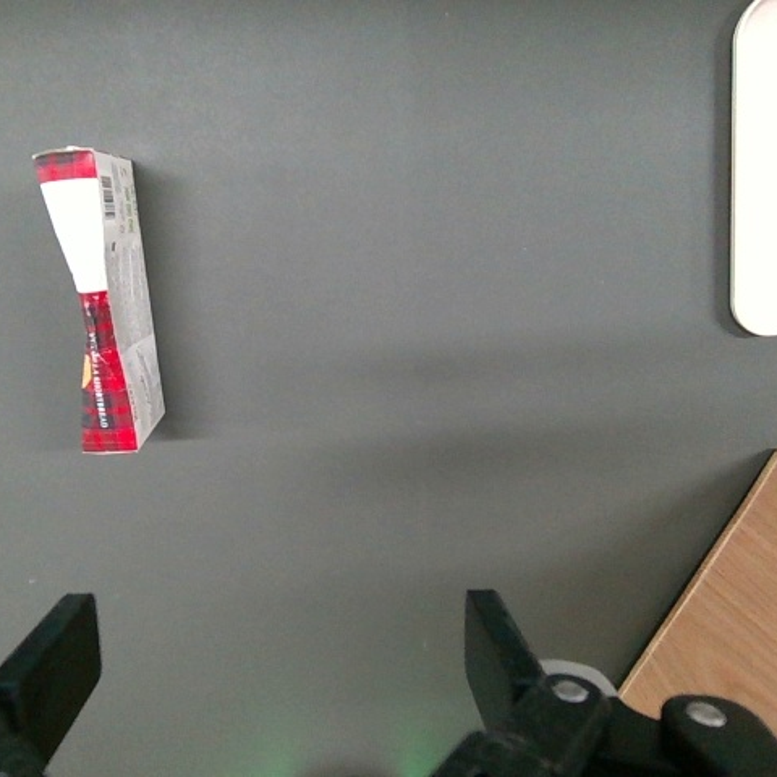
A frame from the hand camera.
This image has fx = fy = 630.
The approach depth from the fingertips to the box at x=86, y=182 is about 0.271 meters.
Relative to where the gripper currently aims, the box lies 0.140 meters to the left and 0.149 meters up.
